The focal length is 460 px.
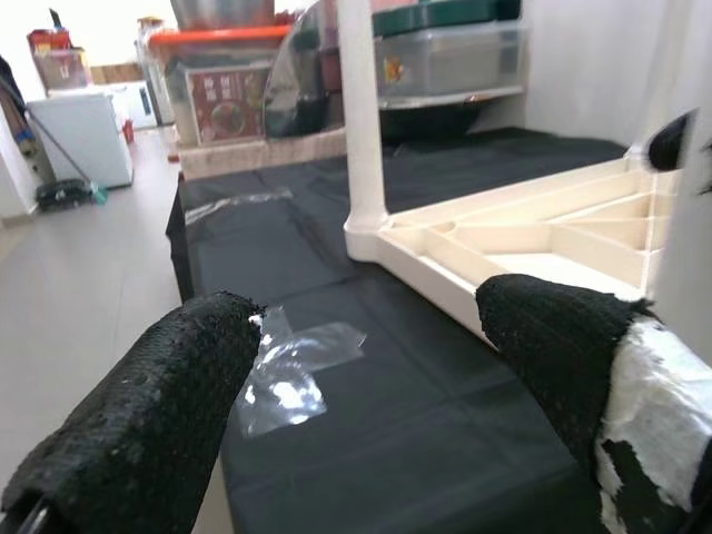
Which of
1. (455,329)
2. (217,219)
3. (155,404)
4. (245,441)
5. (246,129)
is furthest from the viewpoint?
(246,129)

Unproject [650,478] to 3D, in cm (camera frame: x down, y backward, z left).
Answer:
(2.9, -6.0, -3.9)

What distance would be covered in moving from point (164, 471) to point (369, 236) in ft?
1.441

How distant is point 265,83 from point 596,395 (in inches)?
49.27

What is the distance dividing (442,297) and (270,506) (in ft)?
0.720

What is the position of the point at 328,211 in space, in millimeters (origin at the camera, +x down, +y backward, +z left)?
(-75, -662, 46)

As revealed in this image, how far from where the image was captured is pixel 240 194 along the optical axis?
769 mm

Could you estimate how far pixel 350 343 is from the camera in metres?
0.367

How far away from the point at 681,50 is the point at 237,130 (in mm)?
973

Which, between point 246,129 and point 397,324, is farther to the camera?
point 246,129

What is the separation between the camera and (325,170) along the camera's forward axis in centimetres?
86.4

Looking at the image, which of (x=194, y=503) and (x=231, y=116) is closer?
(x=194, y=503)

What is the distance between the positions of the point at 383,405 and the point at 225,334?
0.235m

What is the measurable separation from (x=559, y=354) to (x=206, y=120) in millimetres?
1246

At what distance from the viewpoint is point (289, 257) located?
1.733 feet

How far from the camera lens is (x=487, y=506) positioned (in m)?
0.228

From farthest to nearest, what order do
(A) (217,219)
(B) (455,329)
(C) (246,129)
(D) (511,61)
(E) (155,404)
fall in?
(C) (246,129) > (D) (511,61) > (A) (217,219) > (B) (455,329) > (E) (155,404)

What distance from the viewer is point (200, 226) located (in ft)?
2.119

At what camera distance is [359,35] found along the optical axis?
42.4 centimetres

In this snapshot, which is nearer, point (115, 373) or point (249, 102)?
point (115, 373)

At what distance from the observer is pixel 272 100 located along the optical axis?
119.8 cm

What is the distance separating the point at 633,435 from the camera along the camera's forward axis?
0.206ft

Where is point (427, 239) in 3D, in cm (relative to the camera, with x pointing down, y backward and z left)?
(-2.6, -48.6, -7.2)
